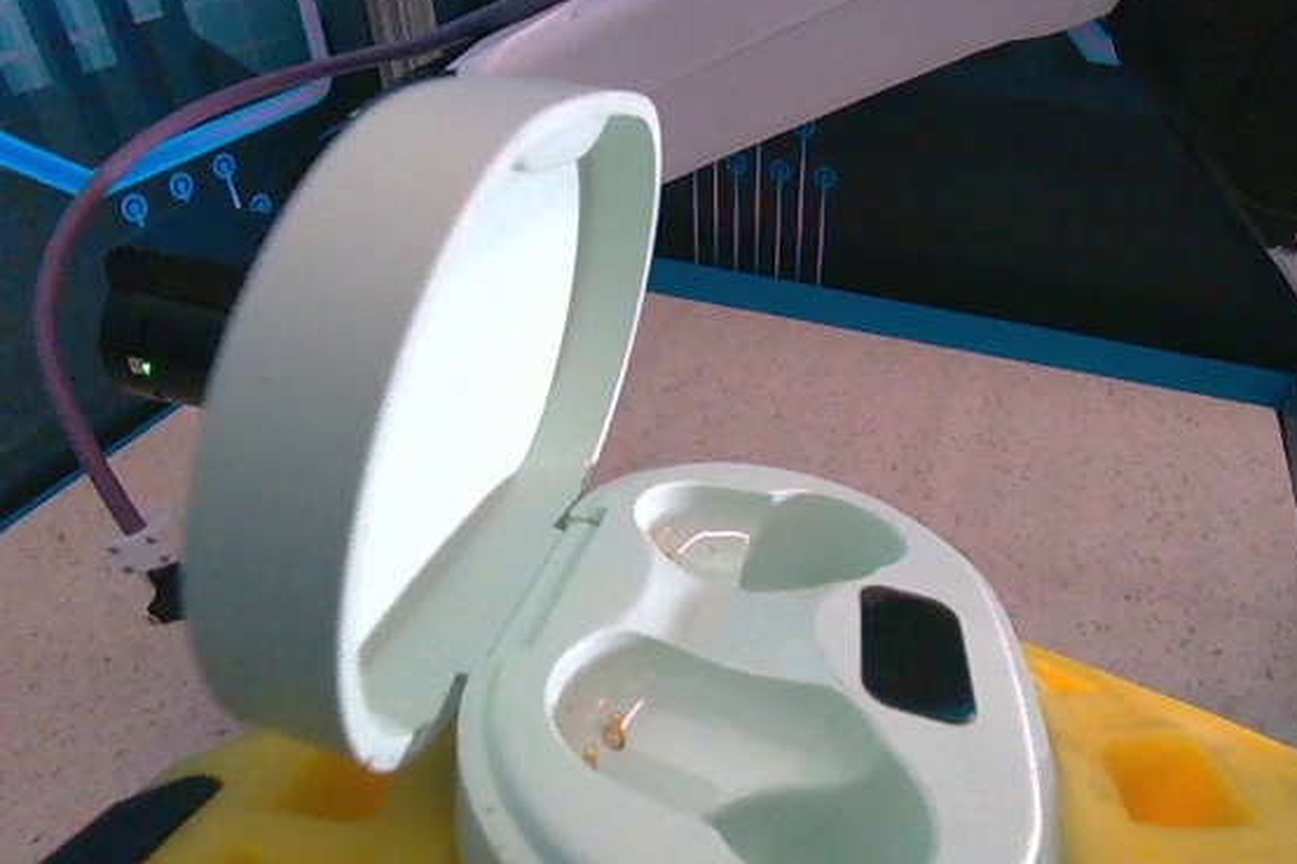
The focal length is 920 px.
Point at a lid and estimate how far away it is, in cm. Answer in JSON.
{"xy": [422, 476], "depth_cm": 7.0}
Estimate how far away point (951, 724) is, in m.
0.061
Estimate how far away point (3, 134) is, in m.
0.504
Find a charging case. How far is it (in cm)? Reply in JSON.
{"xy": [750, 757], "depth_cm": 6.0}
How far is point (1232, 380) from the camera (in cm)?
65.4
